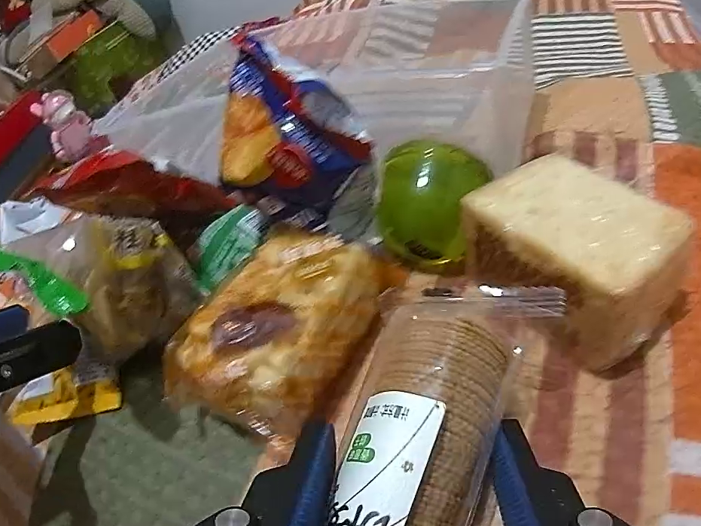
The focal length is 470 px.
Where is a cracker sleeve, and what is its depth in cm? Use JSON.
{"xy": [405, 484], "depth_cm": 9.3}
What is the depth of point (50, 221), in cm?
63.9
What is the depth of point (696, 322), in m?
0.15
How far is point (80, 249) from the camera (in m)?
0.13
